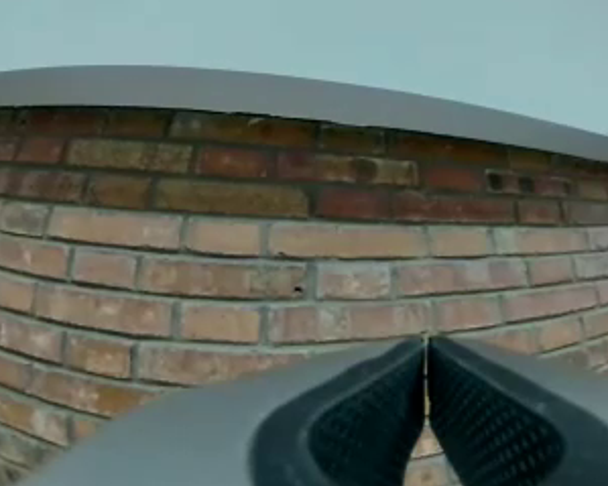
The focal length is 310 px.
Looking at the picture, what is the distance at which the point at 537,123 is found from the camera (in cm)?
34.1

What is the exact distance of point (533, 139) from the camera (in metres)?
0.391

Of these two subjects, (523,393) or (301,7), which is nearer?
(523,393)

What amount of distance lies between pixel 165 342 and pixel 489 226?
504 millimetres

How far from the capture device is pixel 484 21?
0.366 metres

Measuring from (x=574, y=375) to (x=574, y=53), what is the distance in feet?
2.187

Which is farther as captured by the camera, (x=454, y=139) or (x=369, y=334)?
(x=454, y=139)

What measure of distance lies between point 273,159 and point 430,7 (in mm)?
348

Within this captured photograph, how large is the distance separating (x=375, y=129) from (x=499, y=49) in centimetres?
24.8

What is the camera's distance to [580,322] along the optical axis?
39.8 centimetres

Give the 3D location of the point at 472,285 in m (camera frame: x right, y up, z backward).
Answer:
(0.250, -0.074, -0.422)

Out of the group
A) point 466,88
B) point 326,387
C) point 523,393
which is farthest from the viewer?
point 466,88

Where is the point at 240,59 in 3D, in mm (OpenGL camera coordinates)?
(-87, 210, -341)

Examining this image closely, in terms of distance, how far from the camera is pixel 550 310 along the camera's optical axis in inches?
16.01

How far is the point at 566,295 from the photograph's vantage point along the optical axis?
40.9cm

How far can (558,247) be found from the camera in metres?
0.427

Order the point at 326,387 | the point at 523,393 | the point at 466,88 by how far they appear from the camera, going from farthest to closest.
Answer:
the point at 466,88 > the point at 326,387 > the point at 523,393

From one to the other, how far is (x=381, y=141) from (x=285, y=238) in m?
0.216

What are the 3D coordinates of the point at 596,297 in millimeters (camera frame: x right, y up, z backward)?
(529, -132, -404)

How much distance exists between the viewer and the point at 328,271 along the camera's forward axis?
43.3cm

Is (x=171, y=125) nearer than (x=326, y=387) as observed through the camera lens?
No

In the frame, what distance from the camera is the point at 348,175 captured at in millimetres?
459

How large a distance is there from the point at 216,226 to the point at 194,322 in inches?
5.07
